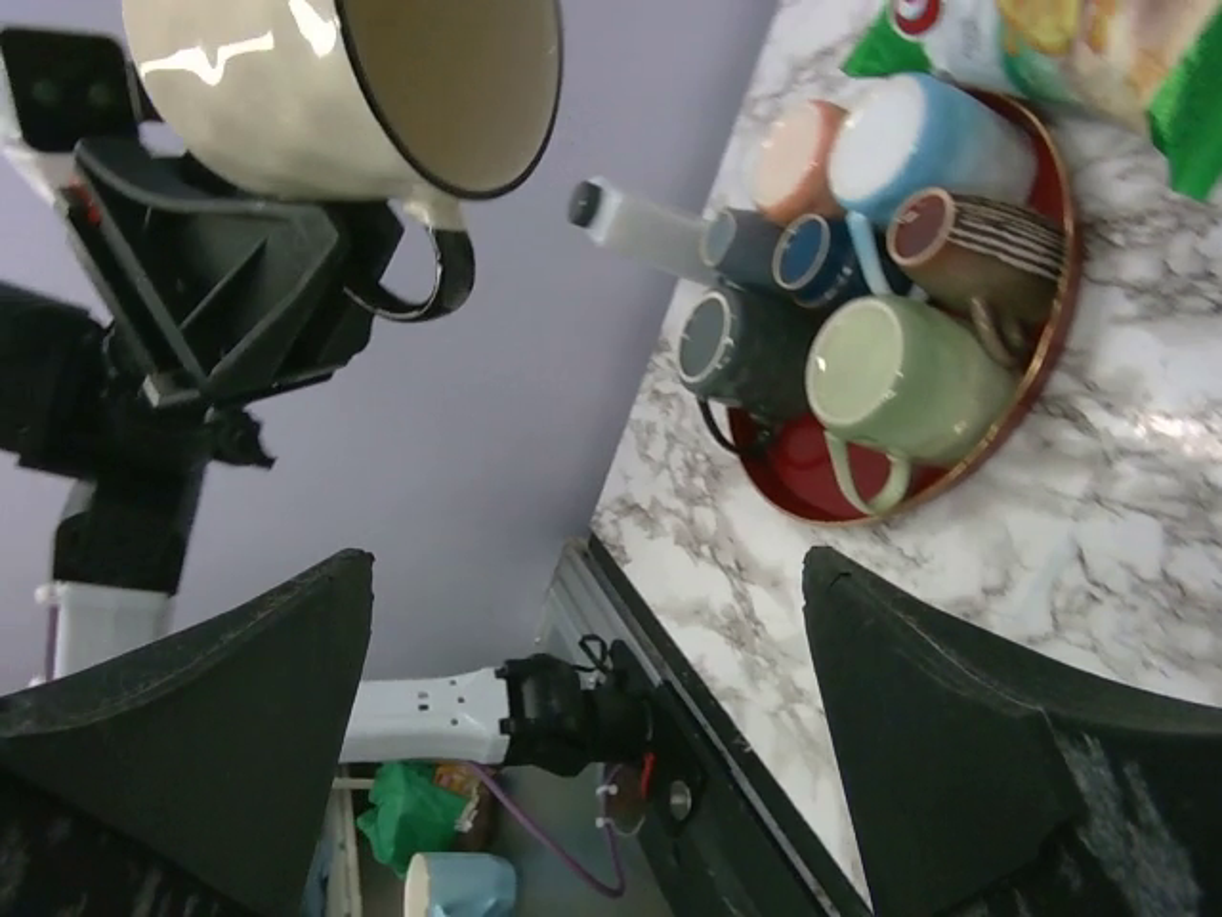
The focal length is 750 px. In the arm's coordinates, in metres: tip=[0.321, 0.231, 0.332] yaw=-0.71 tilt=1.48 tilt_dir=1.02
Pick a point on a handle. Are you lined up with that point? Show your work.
Handle: at (898, 486)
Spot straight below the gripper: right of the image
Offset right in the image ≈ -0.144 m
Offset up in the image ≈ 0.160 m
Image right, in the arm's axes = (cos(yaw), sin(yaw)) = (cos(-0.71), sin(-0.71)) = (0.758, -0.652)
Image up, in the arm's axes = (-sin(yaw), cos(yaw)) = (0.652, 0.758)
Move = offset right · image right + offset up · image up = -0.144 · (0.758, -0.652) + 0.160 · (0.652, 0.758) = (-0.005, 0.215) m
New position = tip + move = (0.321, 0.231) + (-0.005, 0.215) = (0.316, 0.446) m
Distance to move = √((-0.005)² + 0.215²) = 0.215 m
Lined up (within 0.02 m)? 0.215 ≥ 0.02, so no
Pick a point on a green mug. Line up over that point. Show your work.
Green mug: at (905, 386)
Spot straight below the gripper: right of the image
Offset right in the image ≈ -0.075 m
Offset up in the image ≈ 0.168 m
Image right, in the arm's axes = (cos(yaw), sin(yaw)) = (cos(-0.71), sin(-0.71)) = (0.758, -0.652)
Image up, in the arm's axes = (-sin(yaw), cos(yaw)) = (0.652, 0.758)
Move = offset right · image right + offset up · image up = -0.075 · (0.758, -0.652) + 0.168 · (0.652, 0.758) = (0.053, 0.176) m
New position = tip + move = (0.321, 0.231) + (0.053, 0.176) = (0.374, 0.407) m
Distance to move = √(0.053² + 0.176²) = 0.184 m
Lined up to begin with (within 0.02 m)? 0.184 ≥ 0.02, so no
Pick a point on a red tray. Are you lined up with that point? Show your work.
Red tray: at (795, 478)
Spot straight below the gripper: right of the image
Offset right in the image ≈ -0.244 m
Offset up in the image ≈ 0.218 m
Image right, in the arm's axes = (cos(yaw), sin(yaw)) = (cos(-0.71), sin(-0.71)) = (0.758, -0.652)
Image up, in the arm's axes = (-sin(yaw), cos(yaw)) = (0.652, 0.758)
Move = offset right · image right + offset up · image up = -0.244 · (0.758, -0.652) + 0.218 · (0.652, 0.758) = (-0.043, 0.324) m
New position = tip + move = (0.321, 0.231) + (-0.043, 0.324) = (0.278, 0.555) m
Distance to move = √((-0.043)² + 0.324²) = 0.327 m
Lined up (within 0.02 m)? 0.327 ≥ 0.02, so no
